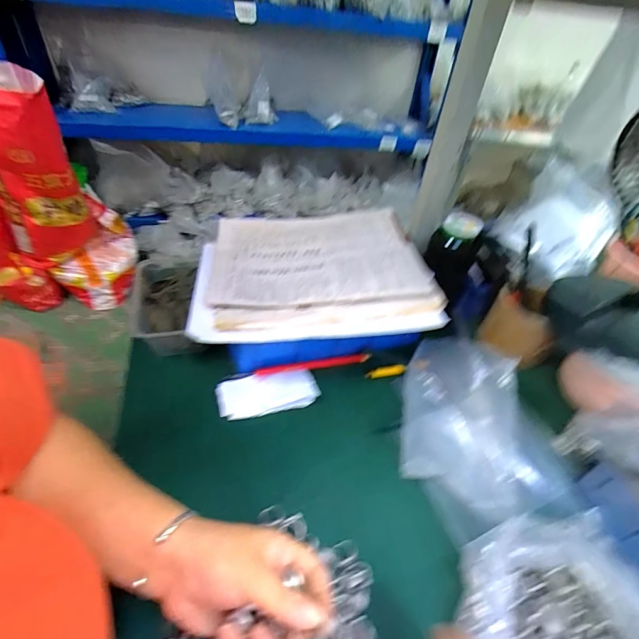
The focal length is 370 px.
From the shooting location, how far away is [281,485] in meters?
0.383

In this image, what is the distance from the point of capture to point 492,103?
1.495 m

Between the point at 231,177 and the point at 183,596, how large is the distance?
1.904m

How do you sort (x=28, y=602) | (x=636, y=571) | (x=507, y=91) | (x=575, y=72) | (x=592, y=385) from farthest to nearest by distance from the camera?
(x=575, y=72) > (x=507, y=91) > (x=592, y=385) > (x=636, y=571) > (x=28, y=602)

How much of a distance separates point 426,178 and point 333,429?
360 millimetres

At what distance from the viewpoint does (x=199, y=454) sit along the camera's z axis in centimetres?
40.2

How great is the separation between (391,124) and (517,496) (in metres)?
1.819

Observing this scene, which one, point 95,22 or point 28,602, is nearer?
point 28,602

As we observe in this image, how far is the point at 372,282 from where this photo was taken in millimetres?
445

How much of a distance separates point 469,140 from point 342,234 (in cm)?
141.0

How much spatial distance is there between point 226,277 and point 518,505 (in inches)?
16.50

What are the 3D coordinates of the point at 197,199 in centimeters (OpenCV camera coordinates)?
(-65.3, -64.6, 197.0)

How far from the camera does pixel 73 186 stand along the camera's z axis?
1.466 metres

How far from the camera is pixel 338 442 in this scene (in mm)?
426

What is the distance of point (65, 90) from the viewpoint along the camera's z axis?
1.994m

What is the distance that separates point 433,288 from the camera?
0.449 metres

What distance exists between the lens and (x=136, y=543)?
0.851ft

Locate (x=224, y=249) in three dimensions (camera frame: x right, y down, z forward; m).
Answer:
(-0.134, -0.098, 0.514)

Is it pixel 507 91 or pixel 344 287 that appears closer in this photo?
pixel 344 287

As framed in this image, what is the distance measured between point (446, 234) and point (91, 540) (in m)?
0.491

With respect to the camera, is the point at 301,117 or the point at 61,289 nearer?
the point at 61,289

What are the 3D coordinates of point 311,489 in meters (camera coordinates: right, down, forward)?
(-0.008, 0.177, 0.383)

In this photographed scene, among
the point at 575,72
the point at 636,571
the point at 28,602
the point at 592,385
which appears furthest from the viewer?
the point at 575,72
